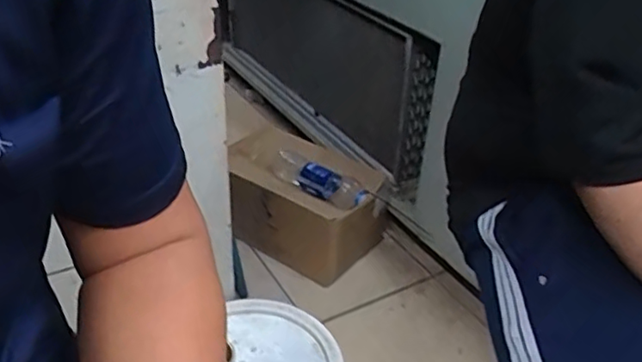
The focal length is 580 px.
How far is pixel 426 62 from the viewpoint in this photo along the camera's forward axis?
150.0cm

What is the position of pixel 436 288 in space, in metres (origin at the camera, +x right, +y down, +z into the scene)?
(0.321, 0.297, 1.622)

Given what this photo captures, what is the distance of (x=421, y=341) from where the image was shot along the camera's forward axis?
4.700 ft

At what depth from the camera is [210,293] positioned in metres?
0.367

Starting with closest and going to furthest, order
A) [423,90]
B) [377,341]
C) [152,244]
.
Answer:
[152,244]
[377,341]
[423,90]

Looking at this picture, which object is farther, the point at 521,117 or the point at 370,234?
the point at 370,234

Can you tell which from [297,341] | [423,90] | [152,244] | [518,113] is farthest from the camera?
[423,90]

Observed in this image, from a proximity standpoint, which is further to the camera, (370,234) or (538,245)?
(370,234)

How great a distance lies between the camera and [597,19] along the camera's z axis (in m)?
0.439

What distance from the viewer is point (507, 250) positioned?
60.1 cm

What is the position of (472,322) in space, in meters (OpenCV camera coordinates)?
(0.376, 0.353, 1.457)

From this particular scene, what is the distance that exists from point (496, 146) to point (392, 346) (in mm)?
864

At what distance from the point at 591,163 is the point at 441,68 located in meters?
0.913

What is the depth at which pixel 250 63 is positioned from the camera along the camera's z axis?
7.884 feet

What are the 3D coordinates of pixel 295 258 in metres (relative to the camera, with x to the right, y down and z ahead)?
(-0.069, 0.208, 1.582)

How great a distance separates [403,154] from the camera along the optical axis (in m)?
1.685

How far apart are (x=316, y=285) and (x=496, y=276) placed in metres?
0.976

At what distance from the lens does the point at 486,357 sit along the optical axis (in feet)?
4.425

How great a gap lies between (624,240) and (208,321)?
42.4 cm

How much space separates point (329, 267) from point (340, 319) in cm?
13.8

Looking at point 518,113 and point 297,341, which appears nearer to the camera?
point 518,113

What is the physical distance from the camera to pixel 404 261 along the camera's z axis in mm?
1716

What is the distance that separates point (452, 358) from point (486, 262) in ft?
2.722
